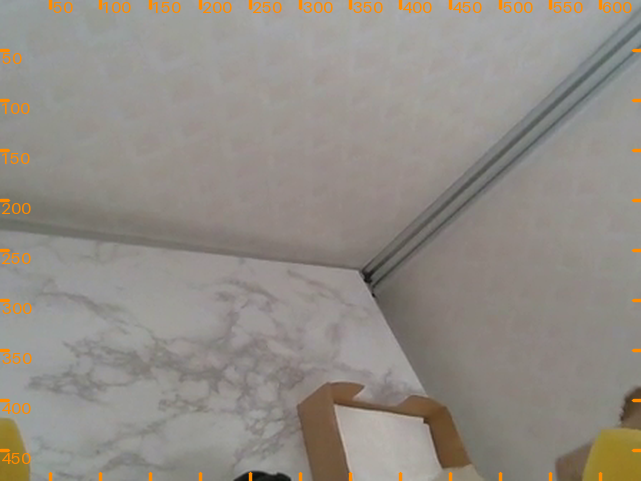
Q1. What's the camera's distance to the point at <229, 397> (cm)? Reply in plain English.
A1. It's roughly 57.0 cm from the lens.

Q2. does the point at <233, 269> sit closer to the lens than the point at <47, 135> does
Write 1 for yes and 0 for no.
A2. 0

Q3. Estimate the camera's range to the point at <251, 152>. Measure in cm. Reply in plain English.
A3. 62.9 cm.

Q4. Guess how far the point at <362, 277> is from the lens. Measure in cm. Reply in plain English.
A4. 92.9 cm from the camera.

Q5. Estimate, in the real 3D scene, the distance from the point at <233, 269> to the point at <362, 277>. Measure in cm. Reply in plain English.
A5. That's roughly 27.8 cm.

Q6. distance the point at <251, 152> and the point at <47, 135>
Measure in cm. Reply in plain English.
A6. Approximately 21.2 cm.

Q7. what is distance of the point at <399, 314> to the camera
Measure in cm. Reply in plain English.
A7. Around 95.7 cm.

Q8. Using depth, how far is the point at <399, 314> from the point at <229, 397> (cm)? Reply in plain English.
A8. Roughly 45.1 cm.

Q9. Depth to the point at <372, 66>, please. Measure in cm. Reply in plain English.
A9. The depth is 60.2 cm.

